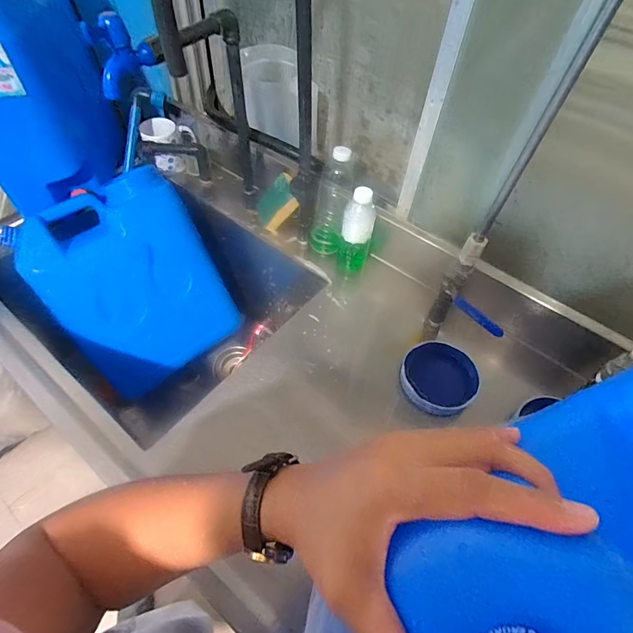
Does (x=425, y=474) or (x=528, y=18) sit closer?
(x=425, y=474)

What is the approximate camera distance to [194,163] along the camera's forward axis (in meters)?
0.908

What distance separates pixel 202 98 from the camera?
104.6cm

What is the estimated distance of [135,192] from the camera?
2.519 feet

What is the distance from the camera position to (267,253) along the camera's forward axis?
3.013 ft

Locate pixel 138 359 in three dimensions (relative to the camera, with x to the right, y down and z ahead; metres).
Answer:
(-0.389, 0.093, 0.846)

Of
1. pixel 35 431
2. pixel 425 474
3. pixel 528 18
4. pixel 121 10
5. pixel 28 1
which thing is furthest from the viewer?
pixel 35 431

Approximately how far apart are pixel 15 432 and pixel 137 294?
0.920 metres

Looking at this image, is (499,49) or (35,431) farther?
(35,431)

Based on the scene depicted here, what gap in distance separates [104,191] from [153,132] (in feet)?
0.674

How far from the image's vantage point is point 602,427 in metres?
0.226

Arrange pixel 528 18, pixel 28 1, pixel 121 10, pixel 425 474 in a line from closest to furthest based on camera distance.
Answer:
1. pixel 425 474
2. pixel 528 18
3. pixel 28 1
4. pixel 121 10

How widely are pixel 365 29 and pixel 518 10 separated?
26.3cm

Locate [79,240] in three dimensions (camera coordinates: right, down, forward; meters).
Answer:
(-0.454, -0.146, 0.743)

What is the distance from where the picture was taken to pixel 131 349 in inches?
32.60

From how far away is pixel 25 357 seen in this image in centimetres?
65.7

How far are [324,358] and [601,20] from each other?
1.716ft

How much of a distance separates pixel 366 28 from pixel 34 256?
71.0 cm

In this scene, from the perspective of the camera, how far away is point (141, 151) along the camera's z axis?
0.866 m

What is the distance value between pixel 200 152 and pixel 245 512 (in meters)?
0.832

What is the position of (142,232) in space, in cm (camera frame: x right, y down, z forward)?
(-34.2, -16.4, 76.2)

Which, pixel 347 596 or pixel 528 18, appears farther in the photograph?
pixel 528 18

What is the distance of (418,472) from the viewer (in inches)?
6.85
